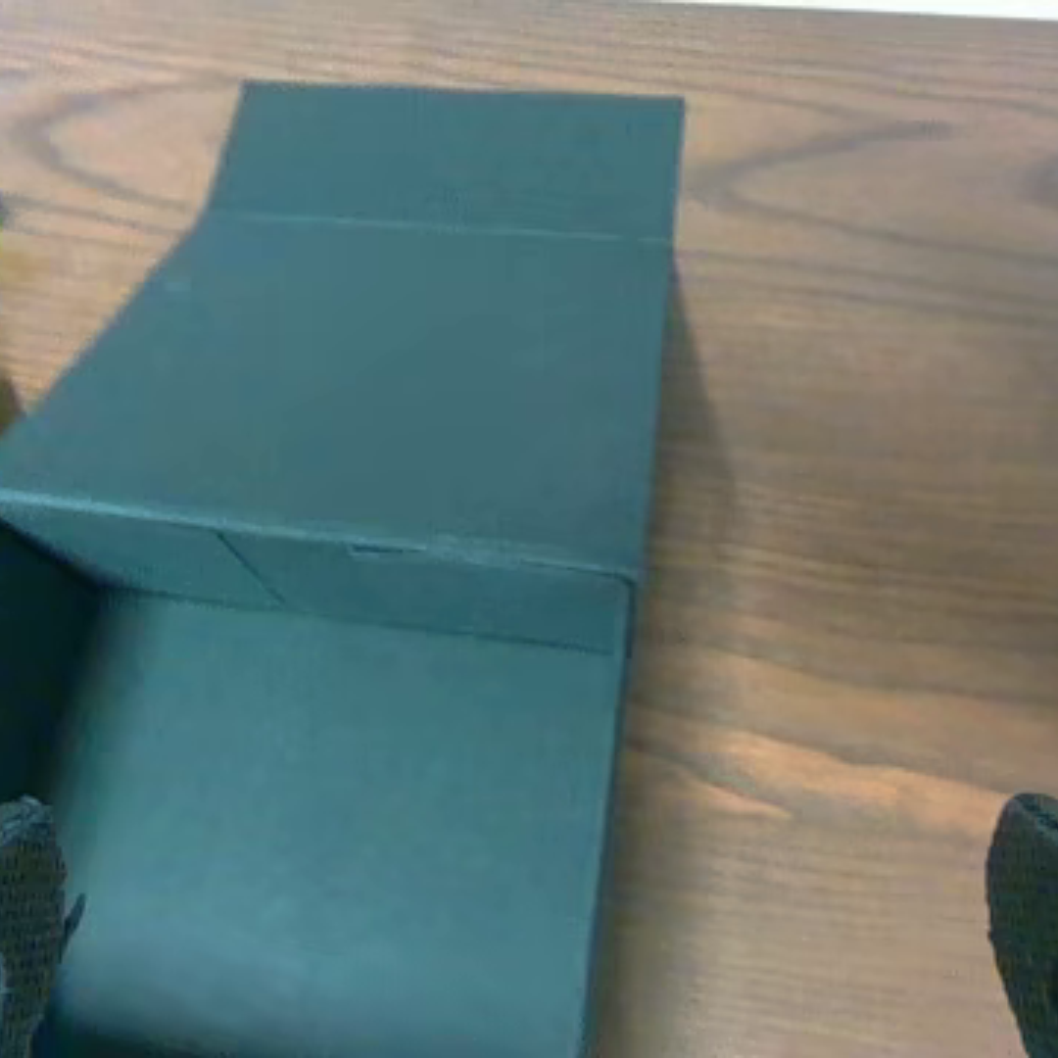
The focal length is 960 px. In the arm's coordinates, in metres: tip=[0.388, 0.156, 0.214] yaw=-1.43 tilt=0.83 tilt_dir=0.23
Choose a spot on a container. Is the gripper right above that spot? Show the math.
Container: at (315, 824)
Where the gripper would land: (583, 912)
Offset right in the image ≈ -0.087 m
Offset up in the image ≈ 0.026 m
Image right, in the arm's axes = (cos(yaw), sin(yaw)) = (cos(-1.43), sin(-1.43)) = (0.140, -0.990)
Image up, in the arm's axes = (-sin(yaw), cos(yaw)) = (0.990, 0.140)
Move = offset right × image right + offset up × image up = -0.087 × (0.140, -0.990) + 0.026 × (0.990, 0.140) = (0.014, 0.090) m
New position = tip + move = (0.388, 0.156) + (0.014, 0.090) = (0.402, 0.246) m
Distance to move = √(0.014² + 0.090²) = 0.091 m
Lined up (within 0.02 m)? 0.091 ≥ 0.02, so no
